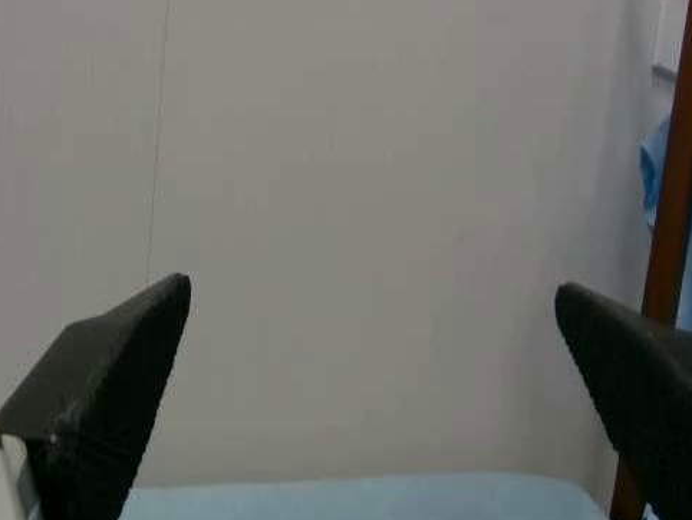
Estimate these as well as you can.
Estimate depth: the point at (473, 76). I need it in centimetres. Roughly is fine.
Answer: 67 centimetres
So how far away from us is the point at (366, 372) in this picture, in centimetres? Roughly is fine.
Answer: 64 centimetres
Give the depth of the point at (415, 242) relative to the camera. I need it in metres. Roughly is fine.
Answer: 0.65 metres
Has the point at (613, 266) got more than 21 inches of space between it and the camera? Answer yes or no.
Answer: yes
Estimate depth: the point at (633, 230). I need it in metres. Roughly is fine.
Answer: 0.84 metres
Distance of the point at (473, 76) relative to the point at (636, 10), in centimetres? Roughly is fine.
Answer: 35 centimetres
